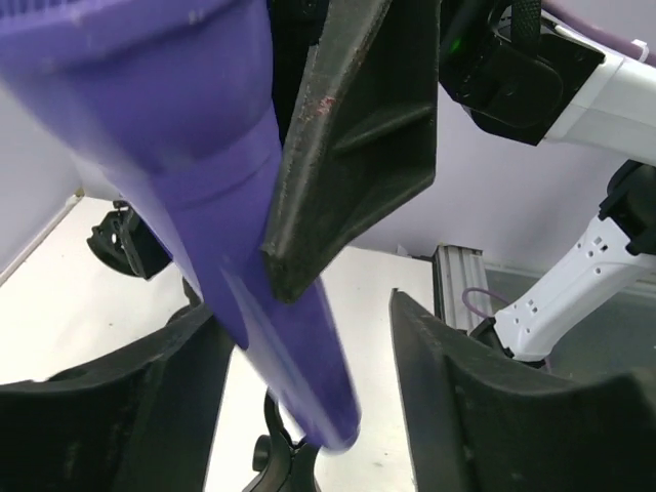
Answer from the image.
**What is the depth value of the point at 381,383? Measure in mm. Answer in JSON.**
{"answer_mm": 603}

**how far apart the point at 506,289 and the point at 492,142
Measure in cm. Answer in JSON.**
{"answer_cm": 28.6}

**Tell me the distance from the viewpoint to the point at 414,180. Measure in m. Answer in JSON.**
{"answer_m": 0.131}

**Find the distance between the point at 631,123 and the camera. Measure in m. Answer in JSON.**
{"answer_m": 0.255}

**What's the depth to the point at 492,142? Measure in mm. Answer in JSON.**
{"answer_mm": 657}

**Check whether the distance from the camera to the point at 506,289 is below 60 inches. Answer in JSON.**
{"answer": true}

